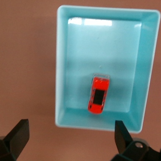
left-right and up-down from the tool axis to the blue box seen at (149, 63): right: 18 centimetres / up: 5 centimetres
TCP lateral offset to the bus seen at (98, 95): right: 6 centimetres
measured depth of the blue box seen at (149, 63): 37 centimetres
